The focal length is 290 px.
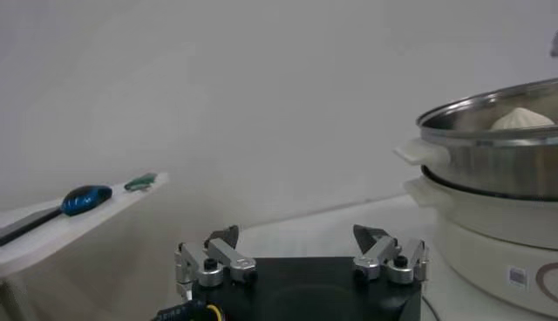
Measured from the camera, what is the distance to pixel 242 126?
687 millimetres

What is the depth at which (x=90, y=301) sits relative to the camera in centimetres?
86.7

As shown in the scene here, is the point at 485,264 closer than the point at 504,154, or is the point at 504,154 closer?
the point at 504,154

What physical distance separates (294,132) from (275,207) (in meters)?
0.201

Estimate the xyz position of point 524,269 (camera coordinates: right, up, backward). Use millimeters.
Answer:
(260, -114, -304)

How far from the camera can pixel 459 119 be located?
468mm

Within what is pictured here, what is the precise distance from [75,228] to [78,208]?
74 millimetres

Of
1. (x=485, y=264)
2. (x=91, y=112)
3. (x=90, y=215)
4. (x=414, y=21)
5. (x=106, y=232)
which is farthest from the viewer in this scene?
(x=106, y=232)

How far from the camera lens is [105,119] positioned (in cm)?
69.7

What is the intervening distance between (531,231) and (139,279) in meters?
0.908

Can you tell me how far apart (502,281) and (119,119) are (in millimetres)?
786

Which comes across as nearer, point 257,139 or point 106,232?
point 257,139

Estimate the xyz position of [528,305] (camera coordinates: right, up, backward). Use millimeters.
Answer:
(271, -156, -312)

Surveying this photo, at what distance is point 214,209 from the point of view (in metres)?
0.754

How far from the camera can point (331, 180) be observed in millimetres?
714

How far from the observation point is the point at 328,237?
59.5 cm

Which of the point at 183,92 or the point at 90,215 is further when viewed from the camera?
the point at 183,92

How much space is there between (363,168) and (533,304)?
42.3 cm

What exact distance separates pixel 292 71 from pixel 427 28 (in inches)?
11.94

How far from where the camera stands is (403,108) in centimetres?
65.9

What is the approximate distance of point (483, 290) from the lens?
1.190 feet

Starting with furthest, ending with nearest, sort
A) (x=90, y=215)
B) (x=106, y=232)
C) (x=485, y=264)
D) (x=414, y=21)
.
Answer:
(x=106, y=232)
(x=414, y=21)
(x=90, y=215)
(x=485, y=264)

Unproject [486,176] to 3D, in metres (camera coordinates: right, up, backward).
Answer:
(0.218, -0.014, -0.302)
